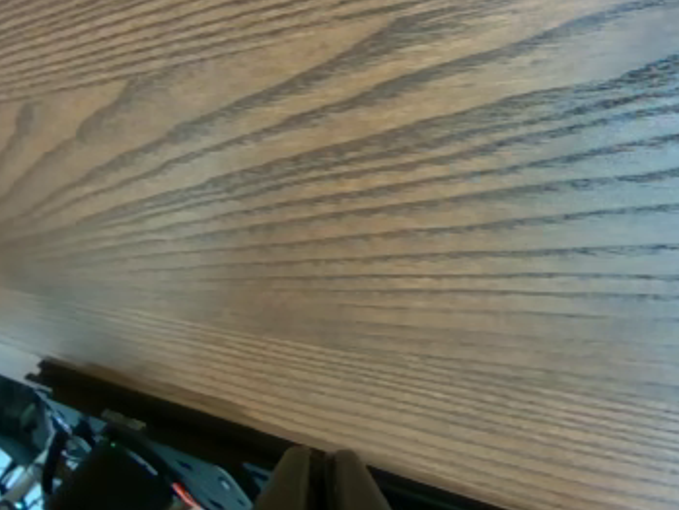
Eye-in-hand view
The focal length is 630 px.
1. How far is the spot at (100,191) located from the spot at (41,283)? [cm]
about 14.6 cm
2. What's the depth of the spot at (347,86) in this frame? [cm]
about 16.0 cm
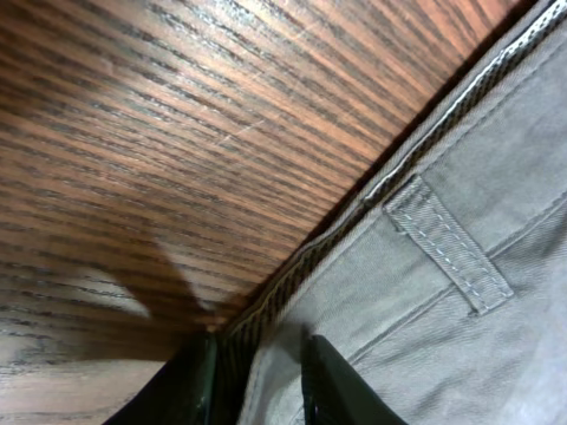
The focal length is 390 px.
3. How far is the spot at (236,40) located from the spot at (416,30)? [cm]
about 3.8 cm
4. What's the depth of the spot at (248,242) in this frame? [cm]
about 8.5 cm
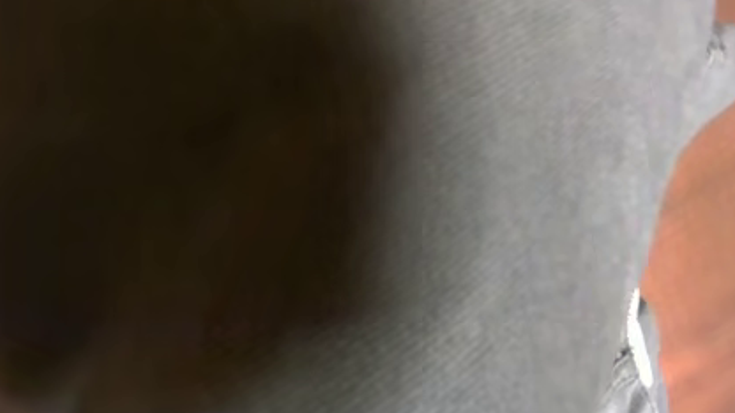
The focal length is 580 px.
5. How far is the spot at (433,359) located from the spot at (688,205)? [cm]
about 25.8 cm
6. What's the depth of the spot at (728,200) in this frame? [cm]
about 30.7 cm
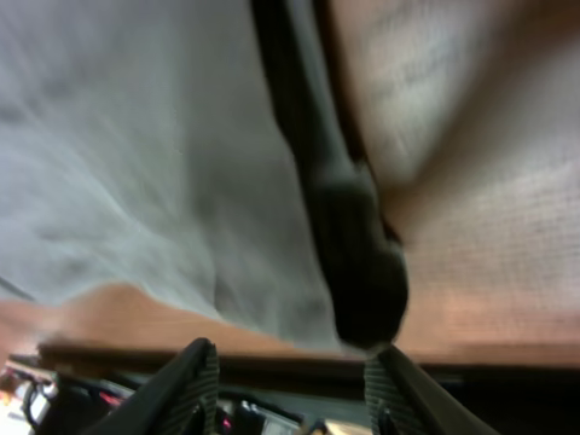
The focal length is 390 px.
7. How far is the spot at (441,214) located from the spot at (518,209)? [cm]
about 1.5 cm
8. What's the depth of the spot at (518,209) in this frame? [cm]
about 8.0 cm
